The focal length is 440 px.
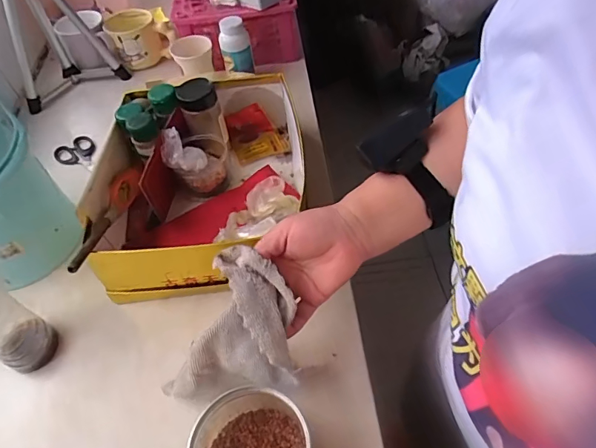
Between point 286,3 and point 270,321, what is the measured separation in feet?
1.978

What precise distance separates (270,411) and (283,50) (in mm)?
670

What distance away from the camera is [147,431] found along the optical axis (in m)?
0.452

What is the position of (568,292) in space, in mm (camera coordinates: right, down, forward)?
(134, 34, 221)

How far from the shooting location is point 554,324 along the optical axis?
8.83 inches

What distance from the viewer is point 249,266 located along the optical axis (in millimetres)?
405

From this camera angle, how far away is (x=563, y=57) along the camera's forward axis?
0.760 ft

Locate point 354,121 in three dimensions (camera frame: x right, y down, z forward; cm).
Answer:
(22.7, -41.1, 177.4)

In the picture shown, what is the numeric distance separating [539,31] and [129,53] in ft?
2.562

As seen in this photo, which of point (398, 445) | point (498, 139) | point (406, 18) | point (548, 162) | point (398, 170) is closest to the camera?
point (548, 162)

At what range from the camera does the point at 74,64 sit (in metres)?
0.853

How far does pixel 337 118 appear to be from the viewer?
5.782 feet

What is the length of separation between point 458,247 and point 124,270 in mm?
359

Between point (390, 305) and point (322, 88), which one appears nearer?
point (390, 305)

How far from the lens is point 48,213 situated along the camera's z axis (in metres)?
0.561

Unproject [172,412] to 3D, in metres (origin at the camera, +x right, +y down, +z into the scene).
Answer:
(-0.130, 0.195, 0.459)

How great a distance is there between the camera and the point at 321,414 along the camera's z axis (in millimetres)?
441

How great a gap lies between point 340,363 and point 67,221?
15.44 inches

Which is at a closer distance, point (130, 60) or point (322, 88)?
point (130, 60)

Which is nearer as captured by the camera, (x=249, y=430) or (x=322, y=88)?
(x=249, y=430)

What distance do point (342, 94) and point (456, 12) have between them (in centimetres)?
50.3

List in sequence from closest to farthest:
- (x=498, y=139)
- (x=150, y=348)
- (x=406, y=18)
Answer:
(x=498, y=139) < (x=150, y=348) < (x=406, y=18)

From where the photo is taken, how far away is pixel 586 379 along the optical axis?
206 millimetres
